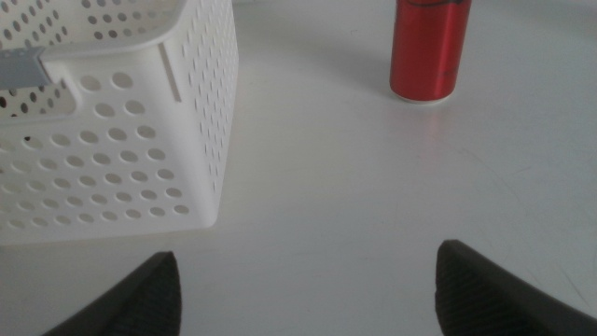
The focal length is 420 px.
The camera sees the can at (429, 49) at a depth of 331 mm.
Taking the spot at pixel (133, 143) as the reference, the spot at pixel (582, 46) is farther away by 190 mm.
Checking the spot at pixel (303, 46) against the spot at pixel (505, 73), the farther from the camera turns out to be the spot at pixel (303, 46).
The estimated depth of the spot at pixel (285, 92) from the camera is 411 mm.
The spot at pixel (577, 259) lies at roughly 243 mm from the camera.
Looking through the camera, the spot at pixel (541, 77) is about 389 mm away.
